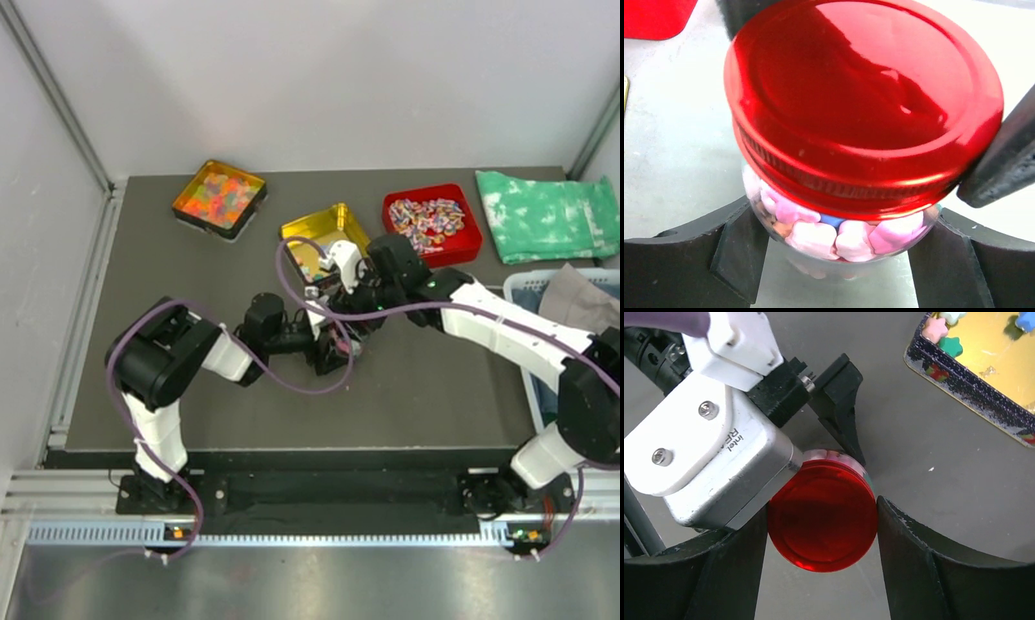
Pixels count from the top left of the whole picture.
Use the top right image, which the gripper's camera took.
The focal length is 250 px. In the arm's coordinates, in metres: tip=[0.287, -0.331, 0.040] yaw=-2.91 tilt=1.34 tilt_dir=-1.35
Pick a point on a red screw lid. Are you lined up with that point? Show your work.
Red screw lid: pixel (861, 103)
Where the gripper would land if lowered vertically: (834, 186)
Error right in the picture: about 0.005 m
Error up in the picture: about -0.017 m (as if seen from straight overhead; perspective puts the point's pixel above the landing spot)
Picture right, in the arm's axes = (cos(yaw), sin(yaw)) = (cos(-2.91), sin(-2.91)) = (-0.973, -0.230)
Picture up, in the arm's axes = (-sin(yaw), cos(yaw)) = (0.230, -0.973)
Move = error right * picture right + error up * picture up = 0.005 * (-0.973, -0.230) + (-0.017) * (0.230, -0.973) = (-0.009, 0.015) m
Target = tip + move = (0.287, -0.331) + (-0.009, 0.015) = (0.278, -0.316) m
Distance to move = sqrt((-0.009)^2 + 0.015^2) = 0.017 m
Lined up (within 0.02 m)? 0.017 < 0.02, so yes
